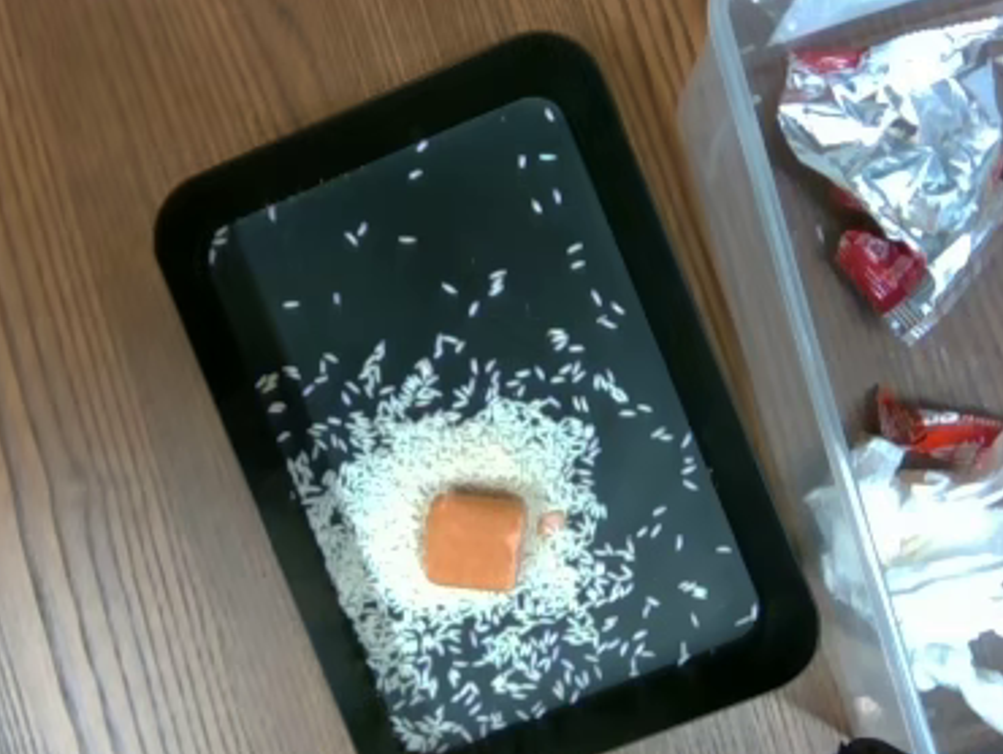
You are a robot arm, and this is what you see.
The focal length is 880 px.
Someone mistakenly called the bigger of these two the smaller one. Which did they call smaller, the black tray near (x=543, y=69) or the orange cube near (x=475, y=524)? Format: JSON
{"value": "the black tray"}
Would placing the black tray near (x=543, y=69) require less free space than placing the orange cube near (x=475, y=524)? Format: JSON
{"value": "no"}
